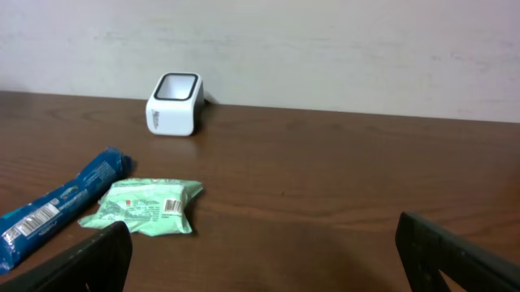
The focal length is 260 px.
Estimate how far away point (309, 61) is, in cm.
56.8
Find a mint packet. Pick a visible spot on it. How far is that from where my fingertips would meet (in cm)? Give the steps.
Where the fingertips would meet: pixel (257, 241), depth ≈ 9.5 cm
Mint packet: pixel (143, 202), depth ≈ 30.0 cm
Ahead = object depth − fingertip depth = 30.0 − 9.5 = 20.5 cm
Right of the fingertips ≈ -13.0 cm
Down from the fingertips ≈ 3.1 cm
Total distance = √(ahead² + right² + down²) = √(20.5² + (-13.0)² + 3.1²) = 24.5 cm
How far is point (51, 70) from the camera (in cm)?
64.8
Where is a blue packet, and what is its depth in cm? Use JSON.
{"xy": [29, 225], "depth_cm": 27.4}
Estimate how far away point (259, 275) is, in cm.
26.2
